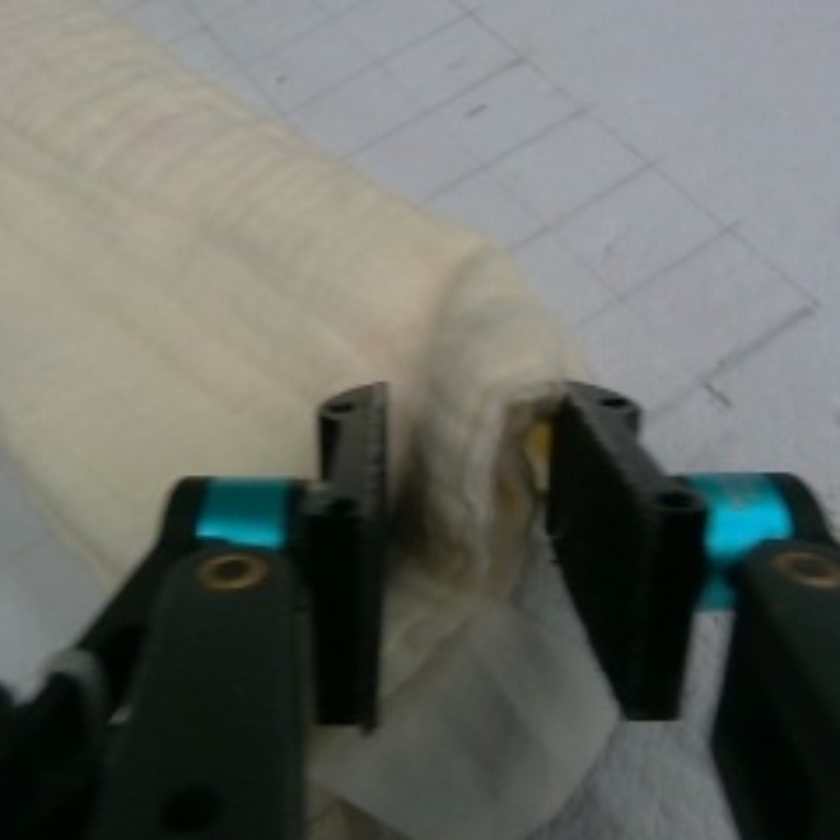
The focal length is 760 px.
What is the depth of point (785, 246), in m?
0.13
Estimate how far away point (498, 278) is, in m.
0.12
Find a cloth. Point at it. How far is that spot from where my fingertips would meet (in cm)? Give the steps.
Where the fingertips would meet: pixel (451, 463), depth ≈ 11.2 cm
Cloth: pixel (152, 274), depth ≈ 13.5 cm
Ahead = object depth - fingertip depth = 13.5 - 11.2 = 2.3 cm
Right of the fingertips ≈ -5.1 cm
Down from the fingertips ≈ -3.2 cm
Distance = sqrt(ahead^2 + right^2 + down^2) = sqrt(2.3^2 + (-5.1)^2 + (-3.2)^2) = 6.4 cm
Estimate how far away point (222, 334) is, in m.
0.12
